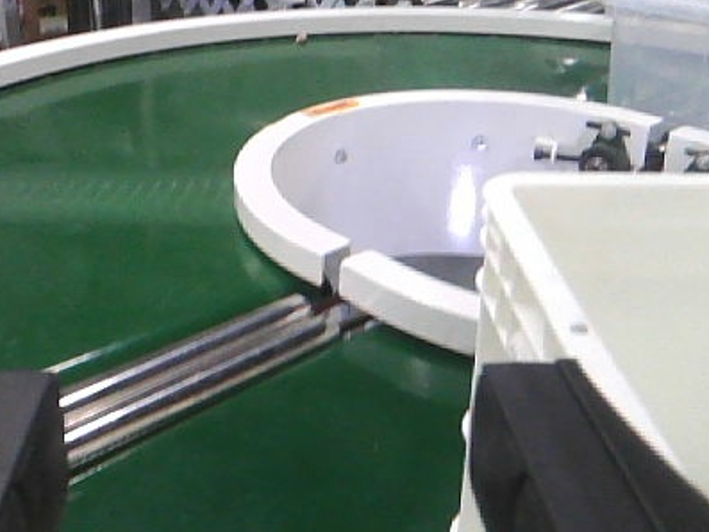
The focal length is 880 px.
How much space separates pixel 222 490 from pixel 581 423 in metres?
0.484

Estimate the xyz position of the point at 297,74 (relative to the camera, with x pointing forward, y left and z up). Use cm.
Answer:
(140.2, 9.1, 31.0)

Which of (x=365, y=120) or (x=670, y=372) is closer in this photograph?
(x=670, y=372)

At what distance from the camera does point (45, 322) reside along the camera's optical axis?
71.9 centimetres

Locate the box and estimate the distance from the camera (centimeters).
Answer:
(681, 325), 48.0 centimeters

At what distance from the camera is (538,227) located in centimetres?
45.0

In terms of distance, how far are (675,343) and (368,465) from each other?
21.2 cm

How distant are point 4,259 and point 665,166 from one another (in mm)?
772

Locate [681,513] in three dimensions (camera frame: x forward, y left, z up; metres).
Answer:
(0.094, -0.032, -0.024)

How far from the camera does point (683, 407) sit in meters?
0.501

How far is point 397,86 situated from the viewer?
1359 mm

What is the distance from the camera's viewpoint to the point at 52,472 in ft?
0.366

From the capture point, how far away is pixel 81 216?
0.899 m

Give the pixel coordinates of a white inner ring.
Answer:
(306, 190)

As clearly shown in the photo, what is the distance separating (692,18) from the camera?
1.119 m

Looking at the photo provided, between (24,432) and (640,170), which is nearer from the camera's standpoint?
(24,432)

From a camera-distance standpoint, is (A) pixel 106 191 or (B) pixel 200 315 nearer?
(B) pixel 200 315

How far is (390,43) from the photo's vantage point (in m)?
1.588
